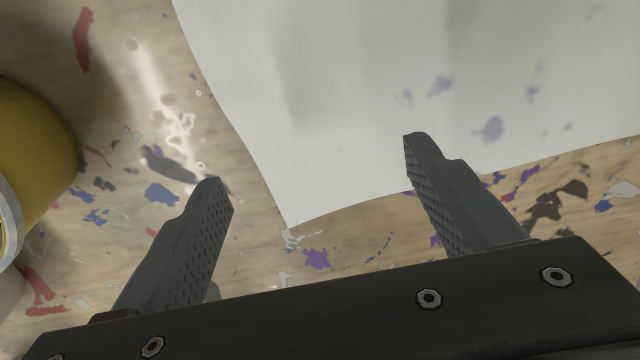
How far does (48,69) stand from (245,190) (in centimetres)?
13.2

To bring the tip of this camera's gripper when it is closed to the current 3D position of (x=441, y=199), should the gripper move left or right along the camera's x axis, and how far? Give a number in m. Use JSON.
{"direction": "right", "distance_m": 0.039}

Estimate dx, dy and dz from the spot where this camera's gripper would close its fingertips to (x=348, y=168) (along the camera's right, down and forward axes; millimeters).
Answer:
(22, -5, 74)

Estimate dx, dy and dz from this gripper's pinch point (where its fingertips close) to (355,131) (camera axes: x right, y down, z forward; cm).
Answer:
(2.5, -2.8, 6.1)

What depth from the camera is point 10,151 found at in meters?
0.166

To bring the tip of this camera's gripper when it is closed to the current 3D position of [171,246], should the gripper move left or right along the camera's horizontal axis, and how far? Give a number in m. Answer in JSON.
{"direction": "left", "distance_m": 0.046}

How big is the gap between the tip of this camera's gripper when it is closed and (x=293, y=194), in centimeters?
8.6

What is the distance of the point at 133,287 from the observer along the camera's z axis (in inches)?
3.83

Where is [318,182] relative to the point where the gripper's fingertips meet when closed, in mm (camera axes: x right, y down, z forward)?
(2, 4, 79)

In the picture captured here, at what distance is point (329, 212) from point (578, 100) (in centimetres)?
17.2

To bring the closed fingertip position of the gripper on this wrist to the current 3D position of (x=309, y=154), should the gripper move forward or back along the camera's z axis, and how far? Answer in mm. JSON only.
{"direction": "forward", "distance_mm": 69}

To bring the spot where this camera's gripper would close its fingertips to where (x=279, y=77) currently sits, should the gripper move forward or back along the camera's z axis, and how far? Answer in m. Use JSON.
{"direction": "forward", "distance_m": 0.043}

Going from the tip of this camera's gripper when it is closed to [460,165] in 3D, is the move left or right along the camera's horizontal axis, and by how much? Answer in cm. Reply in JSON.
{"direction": "right", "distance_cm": 5.0}

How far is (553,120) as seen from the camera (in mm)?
213

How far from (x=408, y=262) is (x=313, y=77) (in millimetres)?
165

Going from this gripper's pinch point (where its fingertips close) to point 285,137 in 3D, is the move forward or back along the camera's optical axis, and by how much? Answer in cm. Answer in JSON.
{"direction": "forward", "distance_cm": 6.2}

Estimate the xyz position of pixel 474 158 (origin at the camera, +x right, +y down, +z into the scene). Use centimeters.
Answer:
(10.3, -1.4, 22.5)

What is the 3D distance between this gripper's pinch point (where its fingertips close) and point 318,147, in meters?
0.069

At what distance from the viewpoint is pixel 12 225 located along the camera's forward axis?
0.161 metres

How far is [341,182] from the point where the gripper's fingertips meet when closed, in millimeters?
81
